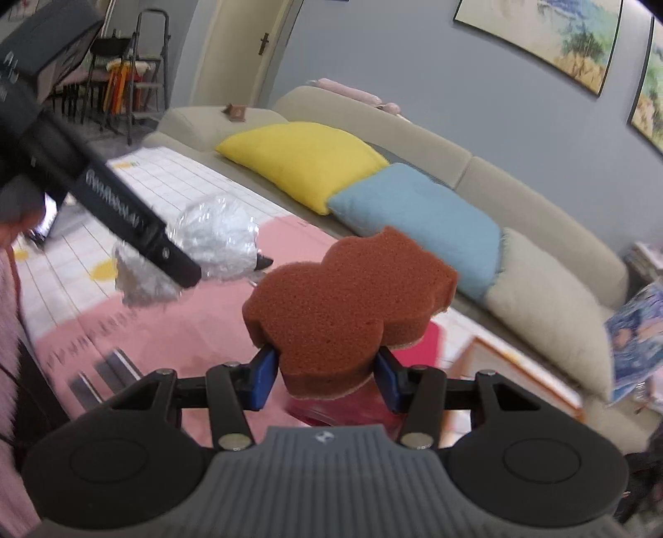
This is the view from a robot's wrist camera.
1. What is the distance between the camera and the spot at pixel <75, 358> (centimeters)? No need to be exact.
Close to 26 cm.
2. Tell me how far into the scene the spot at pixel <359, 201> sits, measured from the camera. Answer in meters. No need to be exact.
I'd say 0.68 m.
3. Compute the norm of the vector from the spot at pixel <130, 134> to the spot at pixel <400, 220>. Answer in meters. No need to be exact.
Around 2.46 m, point to point.
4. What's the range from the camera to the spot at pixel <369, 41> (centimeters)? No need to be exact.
It's about 124 cm away.
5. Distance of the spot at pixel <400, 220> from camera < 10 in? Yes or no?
no
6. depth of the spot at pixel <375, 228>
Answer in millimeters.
I'd say 670 mm.
